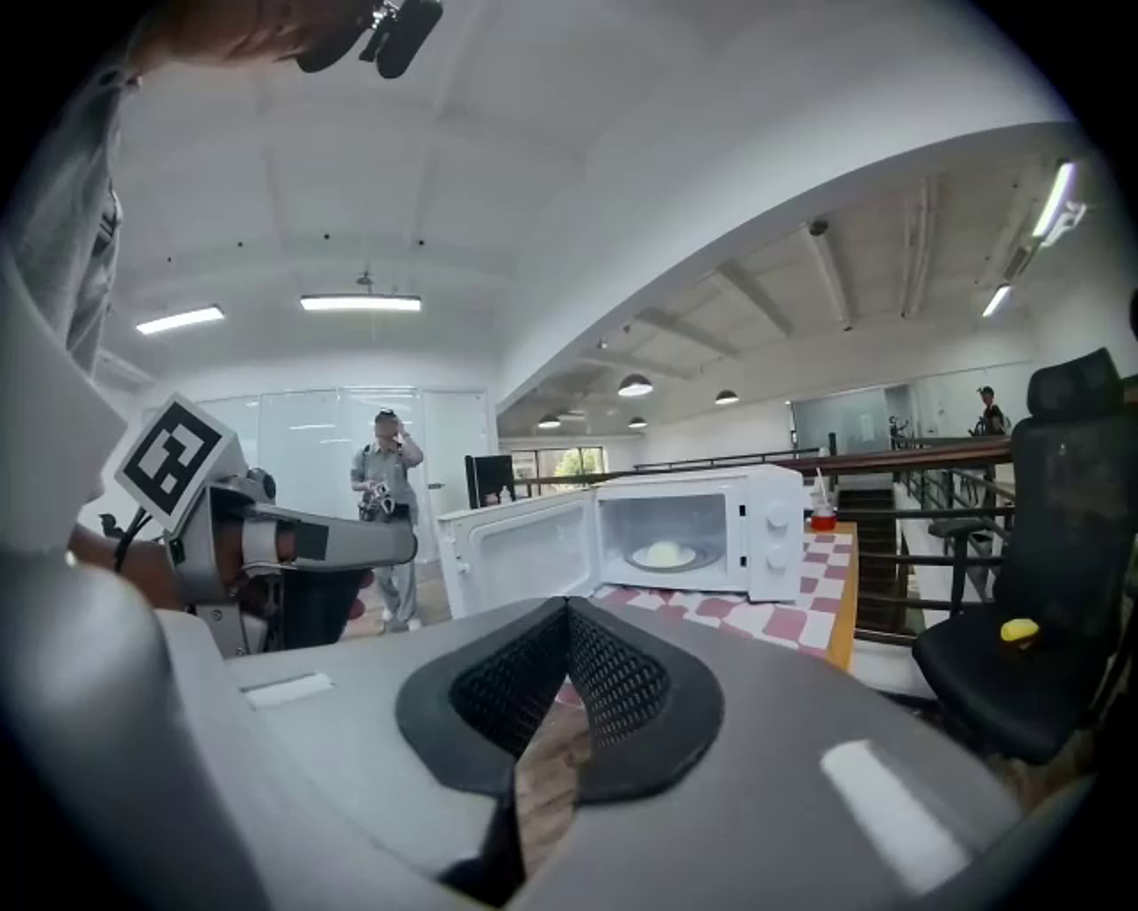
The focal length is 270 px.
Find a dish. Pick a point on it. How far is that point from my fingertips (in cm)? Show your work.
Where the fingertips would meet: at (553, 584), depth ~ 10.7 cm
Dish: at (662, 557), depth ~ 60.4 cm
Ahead = object depth - fingertip depth = 60.4 - 10.7 = 49.7 cm
Right of the fingertips ~ 22.9 cm
Down from the fingertips ~ 18.8 cm
Distance = sqrt(ahead**2 + right**2 + down**2) = sqrt(49.7**2 + 22.9**2 + 18.8**2) = 57.9 cm
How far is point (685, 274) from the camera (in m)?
1.409
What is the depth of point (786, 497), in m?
0.408
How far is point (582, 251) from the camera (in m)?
1.967
